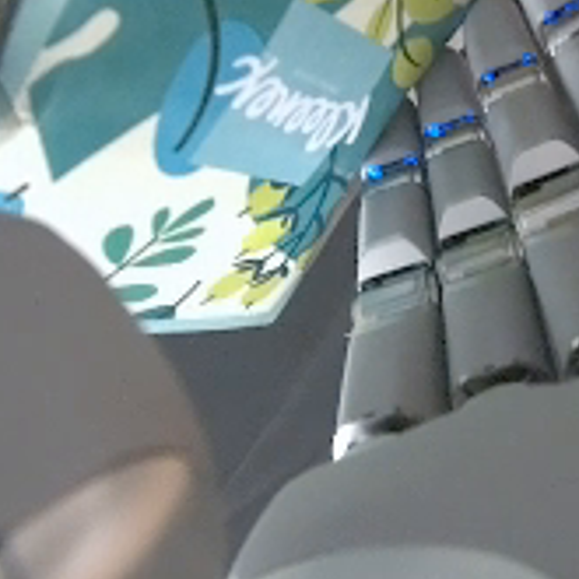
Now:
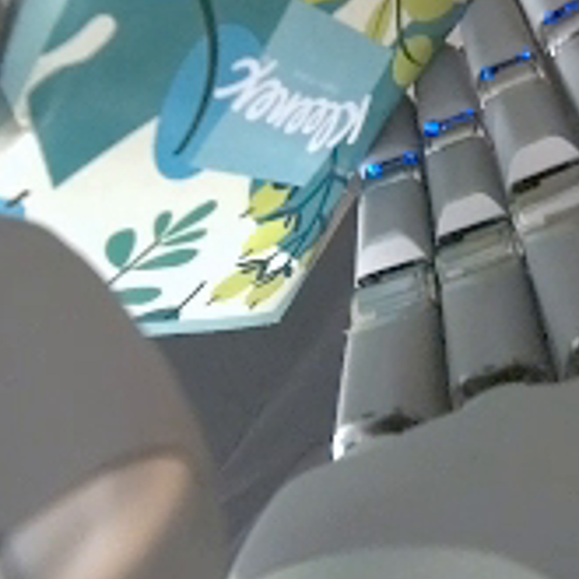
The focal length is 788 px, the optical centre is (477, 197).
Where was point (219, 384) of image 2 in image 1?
[227, 393]
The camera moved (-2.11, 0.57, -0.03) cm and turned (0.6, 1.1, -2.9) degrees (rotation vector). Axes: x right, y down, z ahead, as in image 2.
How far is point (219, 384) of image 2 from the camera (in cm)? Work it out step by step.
In image 1: (227, 393)
Lens distortion: small, but non-square pixels can throw off triangulation
Estimated depth: about 87.7 cm
